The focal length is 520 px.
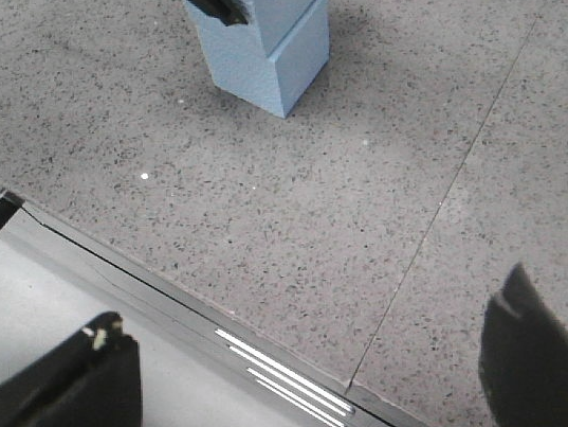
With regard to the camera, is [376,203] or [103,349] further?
[376,203]

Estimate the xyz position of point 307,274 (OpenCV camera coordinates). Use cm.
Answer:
(1.4, 3.6, 30.6)

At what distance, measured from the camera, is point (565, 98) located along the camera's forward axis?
34.7cm

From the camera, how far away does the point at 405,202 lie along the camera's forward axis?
0.321m

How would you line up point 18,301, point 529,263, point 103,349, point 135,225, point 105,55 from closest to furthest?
point 103,349
point 529,263
point 135,225
point 105,55
point 18,301

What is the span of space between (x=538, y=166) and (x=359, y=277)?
0.136 m

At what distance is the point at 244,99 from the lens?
36.3cm

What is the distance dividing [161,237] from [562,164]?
25.4 centimetres

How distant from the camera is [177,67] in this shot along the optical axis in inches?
15.03

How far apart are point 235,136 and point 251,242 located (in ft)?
0.259

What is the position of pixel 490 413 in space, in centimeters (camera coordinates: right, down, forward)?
(10.5, 10.1, 26.6)

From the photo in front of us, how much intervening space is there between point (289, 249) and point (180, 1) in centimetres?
22.8

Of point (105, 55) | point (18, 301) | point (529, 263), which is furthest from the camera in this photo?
point (18, 301)

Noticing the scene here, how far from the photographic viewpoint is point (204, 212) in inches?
12.94

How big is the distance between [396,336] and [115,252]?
17.4cm

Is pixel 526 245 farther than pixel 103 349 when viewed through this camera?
Yes

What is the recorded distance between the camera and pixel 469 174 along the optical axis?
1.073 feet

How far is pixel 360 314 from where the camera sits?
294 mm

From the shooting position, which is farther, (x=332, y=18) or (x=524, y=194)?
(x=332, y=18)

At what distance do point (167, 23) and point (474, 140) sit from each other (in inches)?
9.58

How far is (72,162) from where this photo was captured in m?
0.351

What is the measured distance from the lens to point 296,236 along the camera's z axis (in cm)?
31.7

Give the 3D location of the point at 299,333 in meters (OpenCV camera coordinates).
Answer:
(0.009, 0.066, 0.291)
